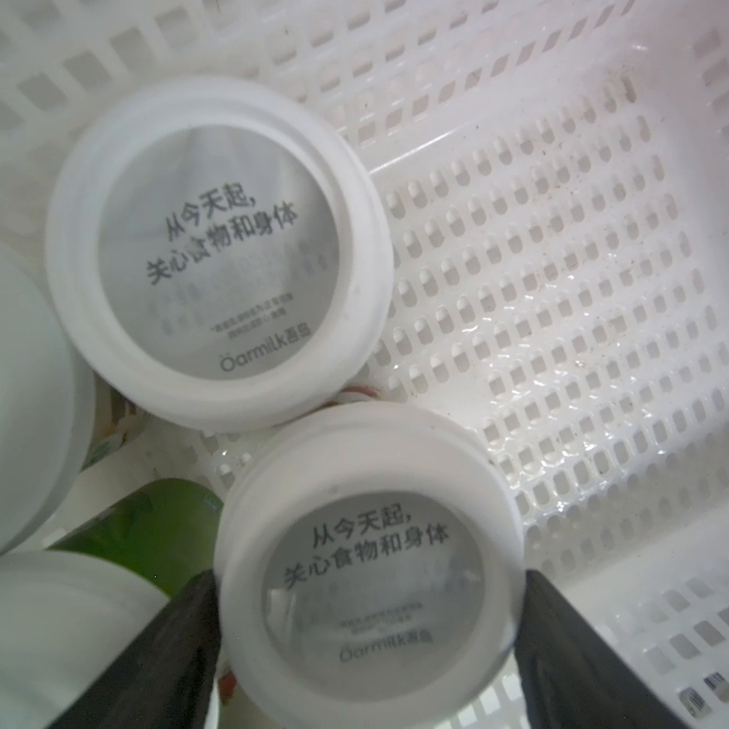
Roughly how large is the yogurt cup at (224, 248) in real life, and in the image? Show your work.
Physical span ≈ 6.6 cm
Edges: (100, 373), (338, 135)
Span in the image = √((338 − 100)² + (373 − 135)²) = 337 px
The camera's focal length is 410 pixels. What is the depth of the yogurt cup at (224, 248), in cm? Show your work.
Depth = focal length × physical span ÷ span in the image = 410 × 6.6 ÷ 337 = 8.0 cm
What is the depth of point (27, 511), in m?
0.087
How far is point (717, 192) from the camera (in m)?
0.169
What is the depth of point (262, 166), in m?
0.084
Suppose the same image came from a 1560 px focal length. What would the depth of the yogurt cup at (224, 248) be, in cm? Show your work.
Depth = focal length × physical span ÷ span in the image = 1560 × 6.6 ÷ 337 = 30.6 cm
